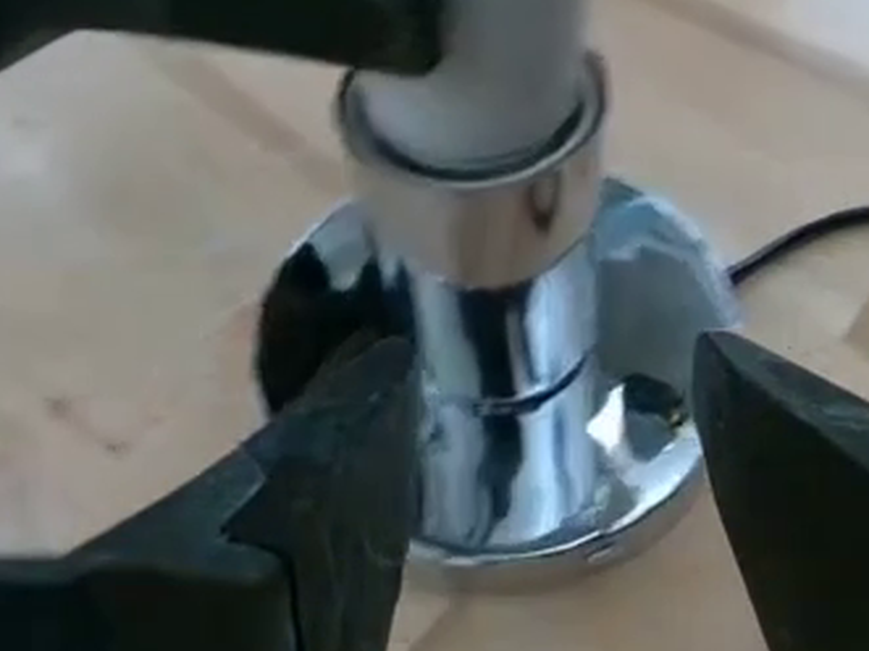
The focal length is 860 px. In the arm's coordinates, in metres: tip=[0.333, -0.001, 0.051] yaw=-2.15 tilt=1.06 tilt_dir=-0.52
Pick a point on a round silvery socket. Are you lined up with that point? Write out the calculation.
Round silvery socket: at (492, 379)
Where the gripper would land if it went straight down: (585, 538)
Gap right in the picture ≈ -0.015 m
Gap up in the picture ≈ 0.019 m
Picture right, in the arm's axes = (cos(yaw), sin(yaw)) = (cos(-2.15), sin(-2.15)) = (-0.547, -0.837)
Picture up, in the arm's axes = (-sin(yaw), cos(yaw)) = (0.837, -0.547)
Move = gap right × picture right + gap up × picture up = -0.015 × (-0.547, -0.837) + 0.019 × (0.837, -0.547) = (0.024, 0.002) m
New position = tip + move = (0.333, -0.001) + (0.024, 0.002) = (0.357, 0.001) m
Length of the move = √(0.024² + 0.002²) = 0.024 m
Lined up (within 0.02 m)? 0.024 ≥ 0.02, so no
